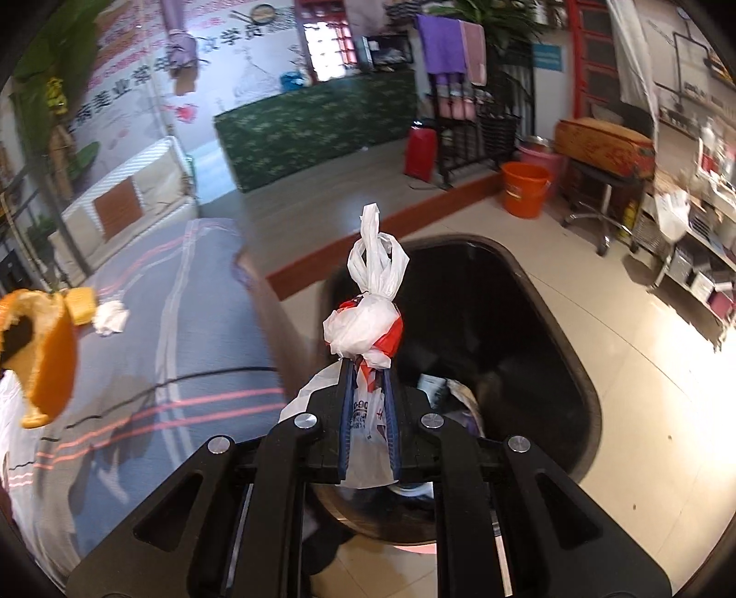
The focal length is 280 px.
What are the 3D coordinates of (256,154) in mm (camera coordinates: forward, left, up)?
(1962, 925, 1169)

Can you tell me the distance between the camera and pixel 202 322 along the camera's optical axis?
0.217 meters

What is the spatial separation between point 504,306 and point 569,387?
12.8 cm

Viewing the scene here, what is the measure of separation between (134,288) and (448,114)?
1512 millimetres

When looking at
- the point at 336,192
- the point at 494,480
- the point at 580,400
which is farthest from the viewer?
the point at 336,192

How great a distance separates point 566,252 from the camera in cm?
112.9

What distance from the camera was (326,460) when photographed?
0.065 metres

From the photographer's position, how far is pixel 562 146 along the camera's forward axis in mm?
1018

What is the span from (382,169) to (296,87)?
4.078 ft

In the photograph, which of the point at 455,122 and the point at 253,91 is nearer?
the point at 455,122

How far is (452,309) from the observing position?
1.213ft

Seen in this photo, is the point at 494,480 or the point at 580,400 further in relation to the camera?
the point at 580,400

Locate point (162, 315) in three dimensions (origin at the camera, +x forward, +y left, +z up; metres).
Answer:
(0.240, 0.220, -0.018)

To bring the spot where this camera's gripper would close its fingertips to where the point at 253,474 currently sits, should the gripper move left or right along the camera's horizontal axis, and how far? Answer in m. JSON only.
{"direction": "left", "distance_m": 0.033}

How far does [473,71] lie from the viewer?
41.80 inches

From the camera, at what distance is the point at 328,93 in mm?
1935

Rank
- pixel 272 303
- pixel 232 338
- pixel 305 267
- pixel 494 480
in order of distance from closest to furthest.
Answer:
pixel 494 480, pixel 232 338, pixel 272 303, pixel 305 267

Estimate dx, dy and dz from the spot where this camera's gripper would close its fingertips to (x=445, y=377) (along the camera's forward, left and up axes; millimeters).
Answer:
(346, -133, -104)

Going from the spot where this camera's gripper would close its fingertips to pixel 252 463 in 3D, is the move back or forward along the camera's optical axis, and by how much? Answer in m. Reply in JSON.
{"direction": "back", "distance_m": 0.066}

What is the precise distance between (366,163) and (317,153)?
508 millimetres

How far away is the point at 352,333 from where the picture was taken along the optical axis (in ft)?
0.386

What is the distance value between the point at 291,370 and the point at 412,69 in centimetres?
303.4

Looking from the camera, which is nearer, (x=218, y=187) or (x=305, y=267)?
(x=305, y=267)

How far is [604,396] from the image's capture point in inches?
24.85

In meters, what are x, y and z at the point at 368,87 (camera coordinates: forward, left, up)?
(2.055, 0.016, 1.914)

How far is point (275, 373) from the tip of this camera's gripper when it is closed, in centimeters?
13.5

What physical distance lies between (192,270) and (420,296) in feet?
0.966
